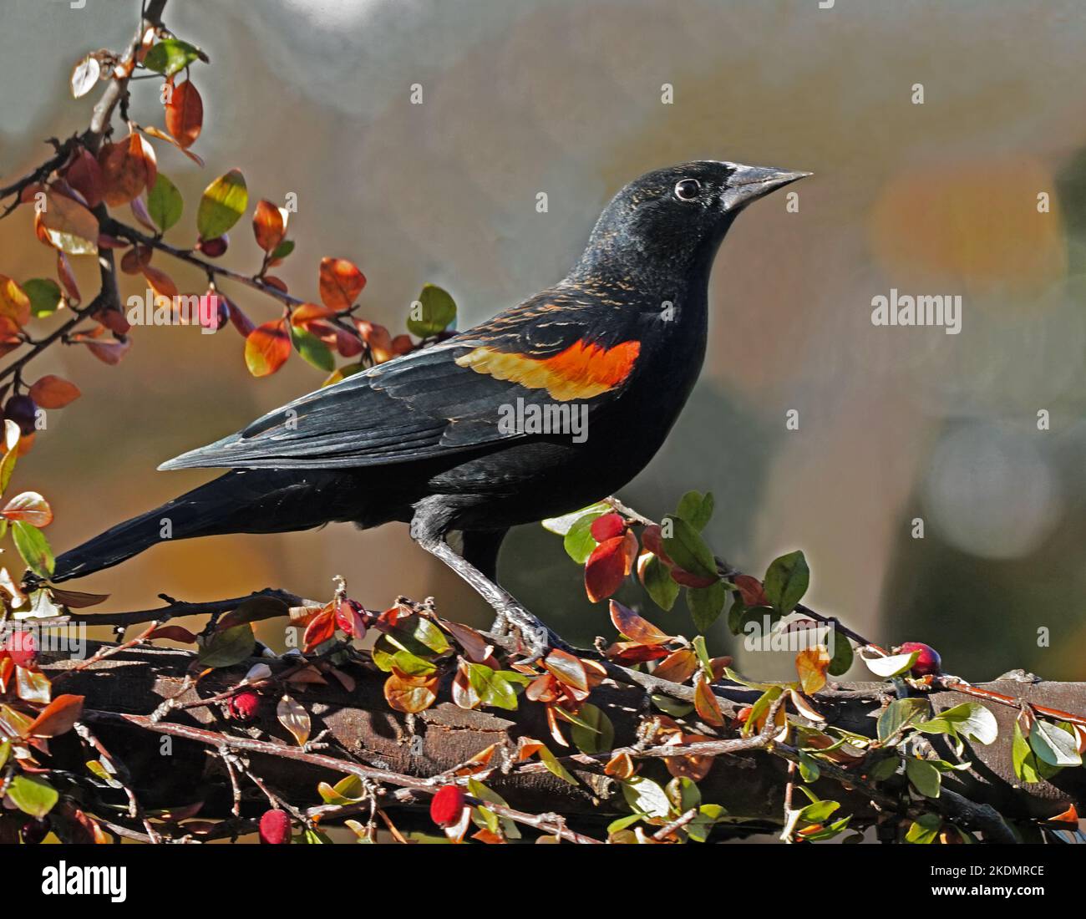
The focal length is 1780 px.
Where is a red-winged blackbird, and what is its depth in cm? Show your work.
Pixel: (482, 394)
Edge pixels: (53, 579), (797, 177)
Size in the image = √((797 − 53)² + (579 − 177)²) = 846 px
True size ≈ 22.0 cm
Depth = focal length × true size ÷ size in the image = 1780 × 22.0 ÷ 846 = 46.3 cm
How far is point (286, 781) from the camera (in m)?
0.385
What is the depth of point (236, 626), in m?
0.389
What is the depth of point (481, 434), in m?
0.460
